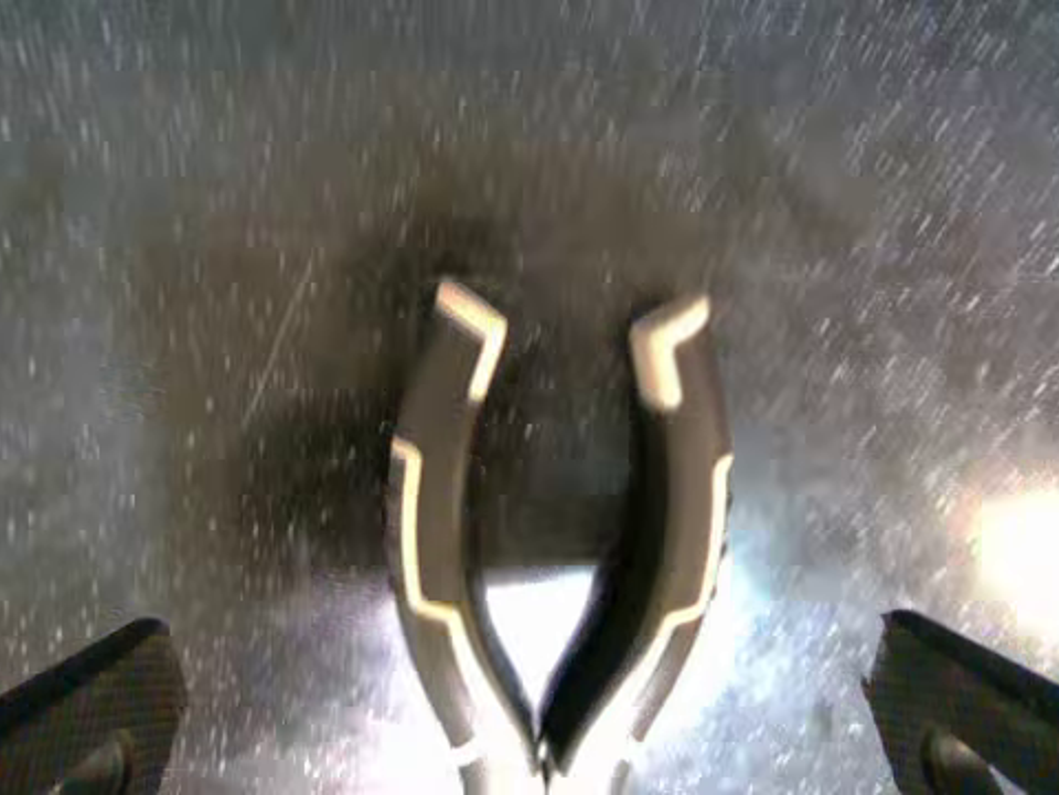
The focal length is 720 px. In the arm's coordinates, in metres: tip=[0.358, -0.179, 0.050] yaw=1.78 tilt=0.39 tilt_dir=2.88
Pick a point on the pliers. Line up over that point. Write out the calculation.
Pliers: at (440, 497)
Spot straight below the gripper: (486, 569)
Gap right in the picture ~ -0.009 m
Gap up in the picture ~ 0.019 m
Picture right, in the arm's axes = (cos(yaw), sin(yaw)) = (cos(1.78), sin(1.78)) = (-0.208, 0.978)
Picture up, in the arm's axes = (-sin(yaw), cos(yaw)) = (-0.978, -0.208)
Move = gap right * picture right + gap up * picture up = -0.009 * (-0.208, 0.978) + 0.019 * (-0.978, -0.208) = (-0.017, -0.013) m
Target = tip + move = (0.358, -0.179) + (-0.017, -0.013) = (0.341, -0.192) m
Length of the move = sqrt((-0.017)**2 + (-0.013)**2) = 0.021 m
Lined up before the move (within 0.02 m)? 0.021 >= 0.02, so no
